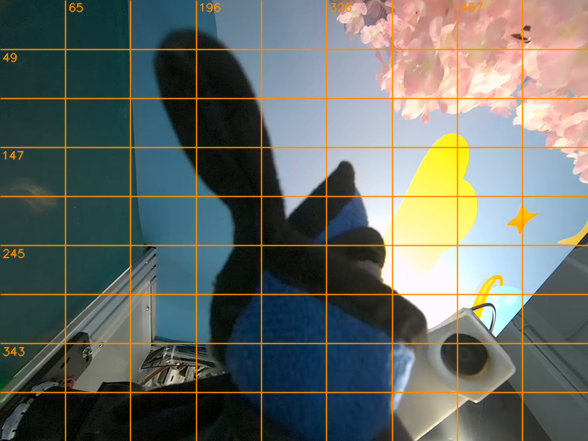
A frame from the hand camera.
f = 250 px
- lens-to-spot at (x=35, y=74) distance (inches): 10.1
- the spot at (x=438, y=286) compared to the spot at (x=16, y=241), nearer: spot at (x=16, y=241)
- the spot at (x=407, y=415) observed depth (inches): 5.3
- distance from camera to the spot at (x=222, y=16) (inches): 14.2
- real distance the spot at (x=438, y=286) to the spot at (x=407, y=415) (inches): 20.4
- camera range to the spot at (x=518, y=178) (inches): 17.7
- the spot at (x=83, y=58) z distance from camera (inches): 12.0
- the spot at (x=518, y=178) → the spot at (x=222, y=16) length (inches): 22.3
